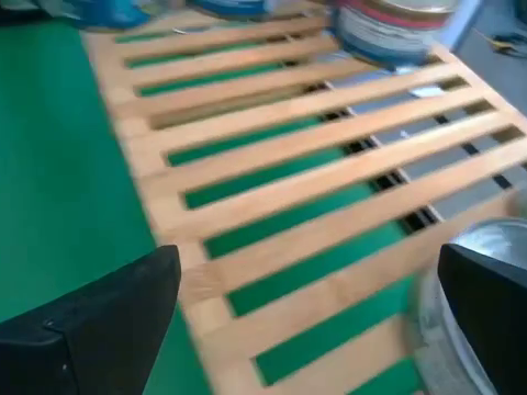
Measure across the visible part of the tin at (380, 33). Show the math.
Actual span ~ 6.8 cm
Opposite edges: (335, 33), (436, 33)
Apparent span = 436 - 335 = 101 px
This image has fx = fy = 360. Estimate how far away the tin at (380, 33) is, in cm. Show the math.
Distance from the camera = focal length * actual span / apparent span = 360 * 6.8 / 101 = 24.2 cm
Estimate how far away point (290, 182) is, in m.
0.183
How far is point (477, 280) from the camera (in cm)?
8.9
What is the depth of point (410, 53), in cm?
24.2
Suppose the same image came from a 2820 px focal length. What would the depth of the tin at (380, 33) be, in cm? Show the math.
Distance from the camera = focal length * actual span / apparent span = 2820 * 6.8 / 101 = 189.9 cm
